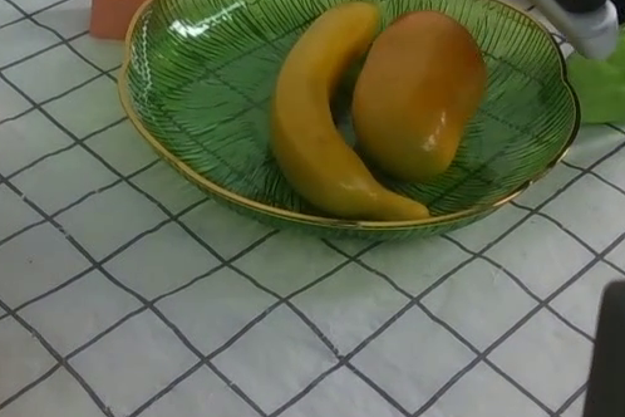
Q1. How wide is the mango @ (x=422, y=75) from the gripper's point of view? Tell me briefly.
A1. Something like 2.5 inches.

